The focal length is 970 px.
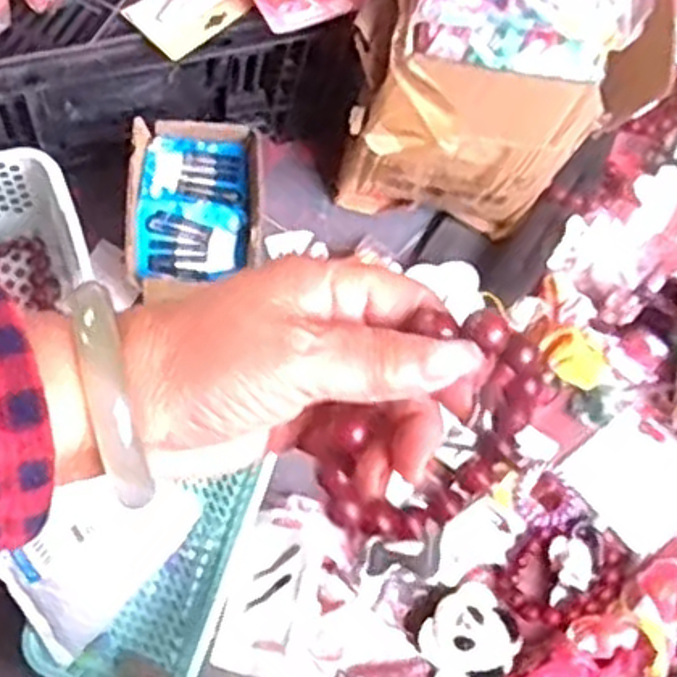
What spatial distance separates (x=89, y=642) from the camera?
2.359 ft

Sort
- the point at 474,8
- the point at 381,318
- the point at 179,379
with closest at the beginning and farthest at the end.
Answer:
the point at 179,379 → the point at 381,318 → the point at 474,8

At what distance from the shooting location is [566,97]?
2.109 feet

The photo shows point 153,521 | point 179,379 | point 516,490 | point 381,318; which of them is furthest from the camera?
point 516,490

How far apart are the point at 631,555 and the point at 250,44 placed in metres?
0.49

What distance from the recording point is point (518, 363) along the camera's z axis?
323 millimetres

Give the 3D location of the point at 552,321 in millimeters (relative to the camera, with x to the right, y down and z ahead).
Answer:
(176, -15, 845)

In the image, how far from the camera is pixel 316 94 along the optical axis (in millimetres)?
827

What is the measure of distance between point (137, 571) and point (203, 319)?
48.9cm

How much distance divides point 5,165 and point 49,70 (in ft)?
0.37

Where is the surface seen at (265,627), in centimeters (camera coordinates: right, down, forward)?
(-5.6, 21.8, 73.0)

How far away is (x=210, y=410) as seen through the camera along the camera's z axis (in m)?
0.29

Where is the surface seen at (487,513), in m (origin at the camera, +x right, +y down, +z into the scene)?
(0.119, 0.142, 0.815)

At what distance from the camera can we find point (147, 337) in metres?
0.29

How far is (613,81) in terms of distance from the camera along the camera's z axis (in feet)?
2.19

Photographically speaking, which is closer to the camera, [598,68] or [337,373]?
[337,373]

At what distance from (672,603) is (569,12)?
44.5cm

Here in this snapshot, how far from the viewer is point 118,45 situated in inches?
26.94

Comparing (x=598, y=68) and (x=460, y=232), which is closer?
(x=598, y=68)

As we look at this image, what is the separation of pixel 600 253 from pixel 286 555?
37.1 cm

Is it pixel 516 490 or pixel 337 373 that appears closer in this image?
pixel 337 373

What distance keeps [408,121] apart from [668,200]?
1.010 feet

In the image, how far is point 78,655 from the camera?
71.4 cm
